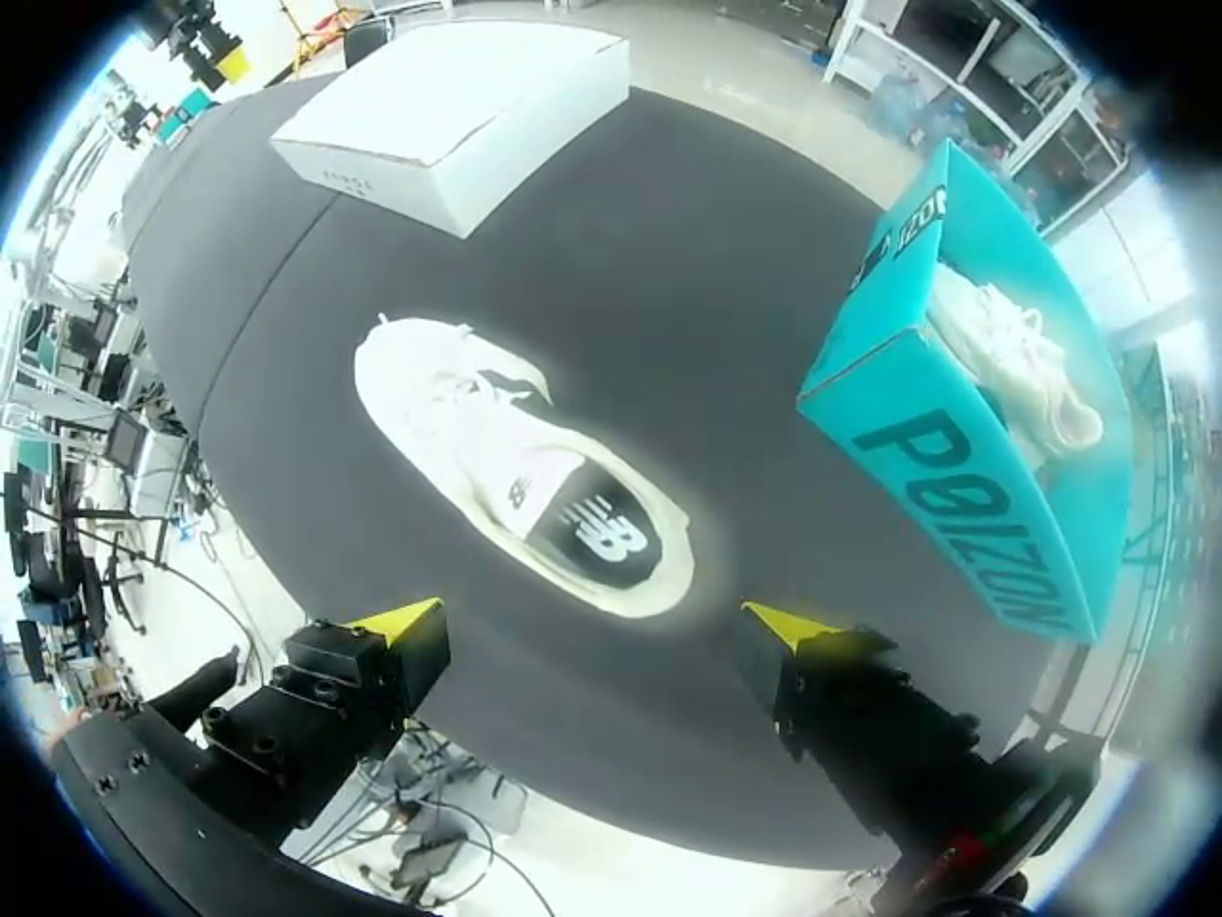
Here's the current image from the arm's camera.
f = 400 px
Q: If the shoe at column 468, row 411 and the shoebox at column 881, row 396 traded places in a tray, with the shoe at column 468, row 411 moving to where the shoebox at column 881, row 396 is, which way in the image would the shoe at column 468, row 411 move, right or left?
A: right
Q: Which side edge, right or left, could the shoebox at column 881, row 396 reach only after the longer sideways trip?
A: left
